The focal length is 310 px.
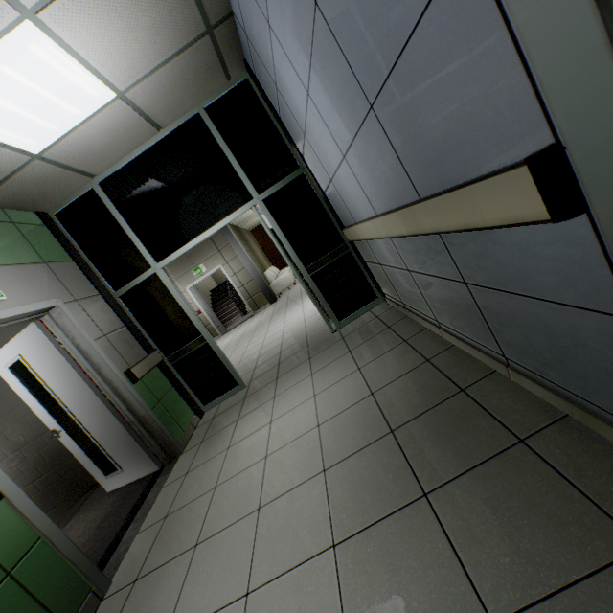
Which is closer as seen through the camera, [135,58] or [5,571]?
[5,571]

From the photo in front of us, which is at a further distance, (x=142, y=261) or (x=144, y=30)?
(x=142, y=261)

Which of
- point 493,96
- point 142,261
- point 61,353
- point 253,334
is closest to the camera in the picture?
point 493,96

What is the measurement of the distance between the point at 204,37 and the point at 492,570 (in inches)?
161

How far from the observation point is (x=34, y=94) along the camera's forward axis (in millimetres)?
2322

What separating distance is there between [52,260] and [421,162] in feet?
13.2

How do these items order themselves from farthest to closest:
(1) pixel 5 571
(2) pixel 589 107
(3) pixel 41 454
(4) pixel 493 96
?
(3) pixel 41 454
(1) pixel 5 571
(4) pixel 493 96
(2) pixel 589 107

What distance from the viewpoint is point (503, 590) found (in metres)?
0.99

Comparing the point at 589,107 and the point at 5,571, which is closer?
the point at 589,107

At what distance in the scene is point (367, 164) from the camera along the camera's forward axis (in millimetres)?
1895

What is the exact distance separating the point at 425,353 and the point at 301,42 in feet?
7.36

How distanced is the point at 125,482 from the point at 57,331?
196 centimetres

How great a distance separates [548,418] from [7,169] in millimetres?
4486

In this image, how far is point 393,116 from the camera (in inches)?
51.4

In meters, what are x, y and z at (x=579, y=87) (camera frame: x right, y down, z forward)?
(0.53, -0.42, 0.59)

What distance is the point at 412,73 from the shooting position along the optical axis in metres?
1.04

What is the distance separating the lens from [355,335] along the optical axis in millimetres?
3689

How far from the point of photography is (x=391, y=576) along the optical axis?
1211mm

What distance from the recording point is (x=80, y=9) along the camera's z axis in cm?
199

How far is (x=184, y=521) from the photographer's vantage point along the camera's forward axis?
92.4 inches

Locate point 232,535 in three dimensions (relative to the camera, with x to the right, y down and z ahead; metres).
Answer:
(-0.46, 1.43, 1.91)

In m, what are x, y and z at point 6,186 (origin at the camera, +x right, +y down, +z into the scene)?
(-2.95, -1.18, 3.01)

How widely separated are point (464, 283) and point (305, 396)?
1941mm
